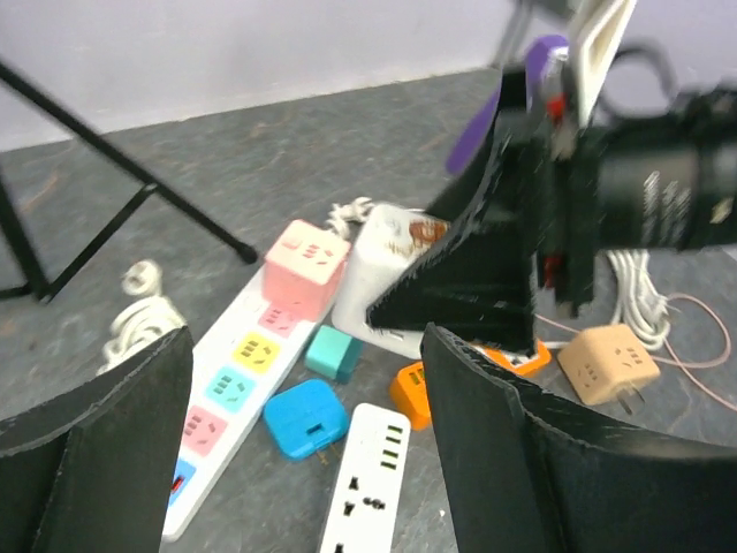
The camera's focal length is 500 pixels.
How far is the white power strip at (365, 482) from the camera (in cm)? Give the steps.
Physical size ≈ 4.9 cm
Opposite edges: (338, 476), (399, 491)
Size in pixels = √((399 - 338)² + (491 - 476)²) = 63 px
Depth = focal length · physical size / size in pixels = 500 · 4.9 / 63 = 38.9 cm
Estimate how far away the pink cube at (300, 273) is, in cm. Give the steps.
Physical size ≈ 8.1 cm
Opposite edges: (285, 309), (321, 229)
Size in pixels = √((321 - 285)² + (309 - 229)²) = 88 px
Depth = focal length · physical size / size in pixels = 500 · 8.1 / 88 = 46.0 cm
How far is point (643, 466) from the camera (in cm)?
5.1
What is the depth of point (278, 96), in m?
0.76
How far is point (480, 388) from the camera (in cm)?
9.9
